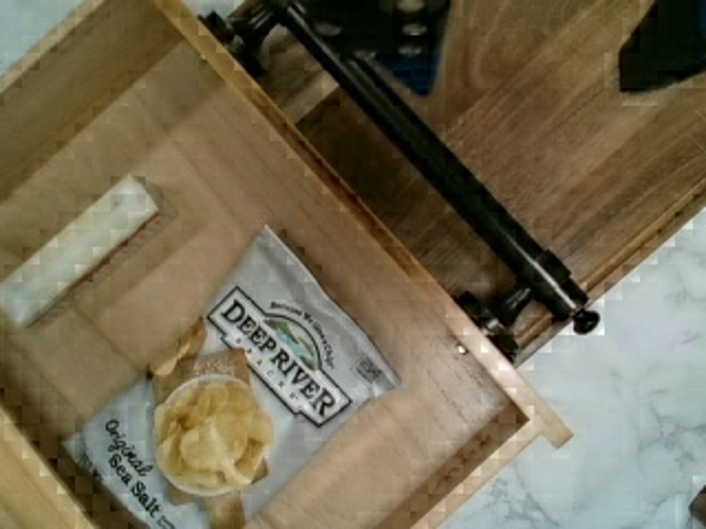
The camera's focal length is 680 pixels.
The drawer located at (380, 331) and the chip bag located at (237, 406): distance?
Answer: Around 9.9 centimetres
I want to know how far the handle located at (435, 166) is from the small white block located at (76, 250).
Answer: Around 23.0 centimetres
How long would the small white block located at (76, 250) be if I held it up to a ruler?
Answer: Around 11.3 centimetres
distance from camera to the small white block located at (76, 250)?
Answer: Around 42.5 centimetres
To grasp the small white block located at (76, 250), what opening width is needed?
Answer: Around 2.9 centimetres
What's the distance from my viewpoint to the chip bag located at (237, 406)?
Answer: Around 40.4 centimetres
